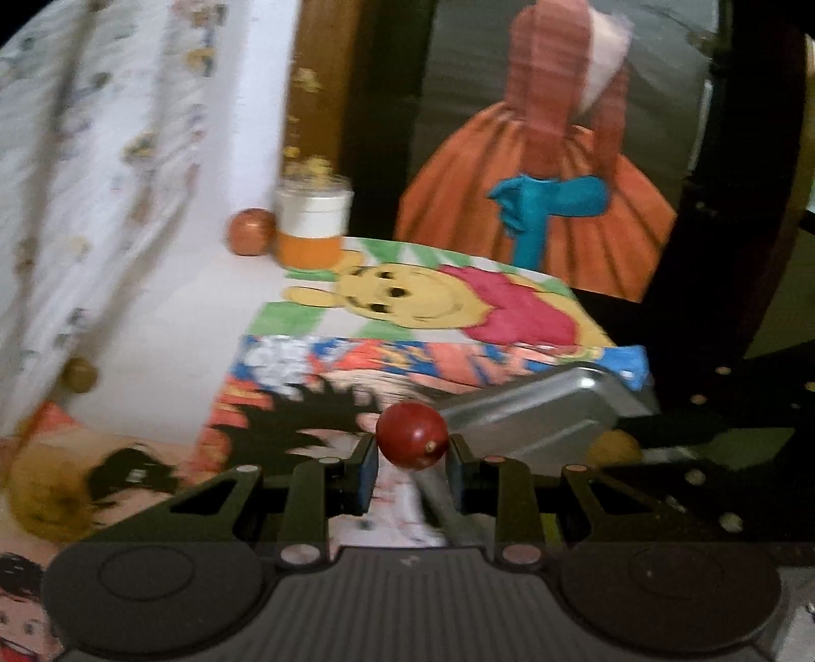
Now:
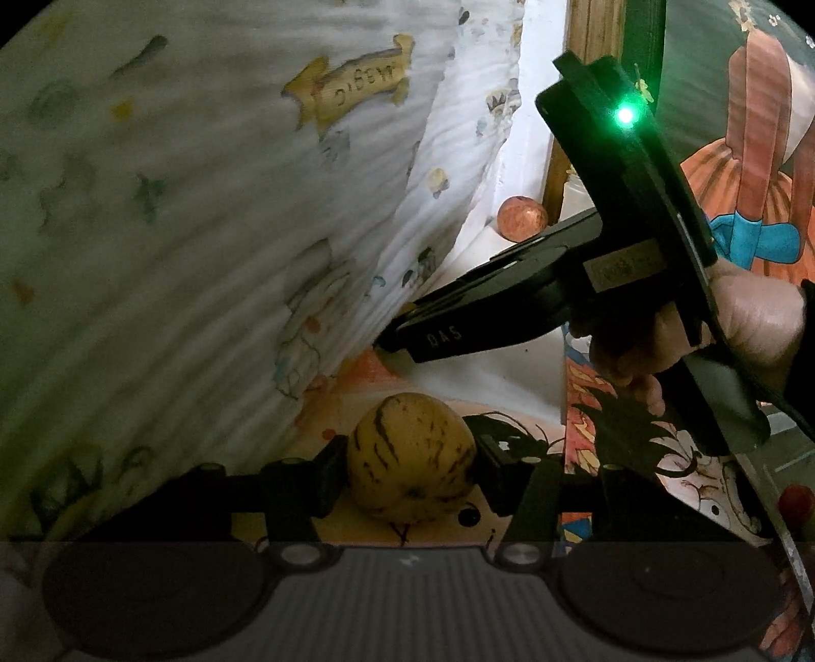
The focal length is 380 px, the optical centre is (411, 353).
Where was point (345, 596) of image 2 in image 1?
on the gripper
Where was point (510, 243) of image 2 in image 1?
[237, 257]
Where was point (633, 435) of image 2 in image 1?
[273, 447]
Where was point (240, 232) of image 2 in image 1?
out of view
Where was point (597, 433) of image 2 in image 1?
[230, 450]
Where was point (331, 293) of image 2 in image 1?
out of view
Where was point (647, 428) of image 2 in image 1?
[294, 437]
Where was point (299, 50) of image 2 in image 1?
out of view
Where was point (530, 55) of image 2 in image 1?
[259, 62]
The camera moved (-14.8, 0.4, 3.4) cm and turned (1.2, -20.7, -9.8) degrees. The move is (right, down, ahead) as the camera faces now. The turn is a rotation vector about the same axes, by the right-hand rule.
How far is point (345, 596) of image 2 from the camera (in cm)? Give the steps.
Match in image 1: it moves with the camera, so can't triangulate
Depth ~ 4.9 cm
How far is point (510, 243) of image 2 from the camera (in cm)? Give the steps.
Match in image 1: (237, 257)
Lens distortion: too large to triangulate
Depth ~ 43.5 cm
